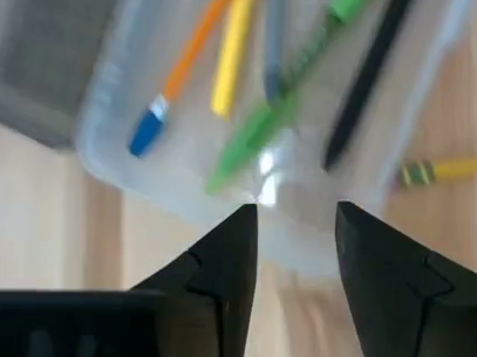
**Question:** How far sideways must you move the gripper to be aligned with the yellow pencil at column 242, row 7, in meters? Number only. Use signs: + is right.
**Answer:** -0.021

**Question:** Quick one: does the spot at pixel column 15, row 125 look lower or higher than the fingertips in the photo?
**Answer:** higher

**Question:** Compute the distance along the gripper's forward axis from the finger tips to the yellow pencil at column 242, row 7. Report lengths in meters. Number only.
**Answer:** 0.093

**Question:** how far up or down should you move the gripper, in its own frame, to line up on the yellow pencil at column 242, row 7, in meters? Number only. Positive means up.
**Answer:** 0.060

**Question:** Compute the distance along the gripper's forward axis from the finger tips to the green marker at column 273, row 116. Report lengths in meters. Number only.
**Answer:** 0.072

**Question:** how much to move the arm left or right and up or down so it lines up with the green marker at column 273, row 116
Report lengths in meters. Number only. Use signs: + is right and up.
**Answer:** (-0.006, 0.013)

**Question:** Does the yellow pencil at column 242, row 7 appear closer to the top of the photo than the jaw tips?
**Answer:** yes

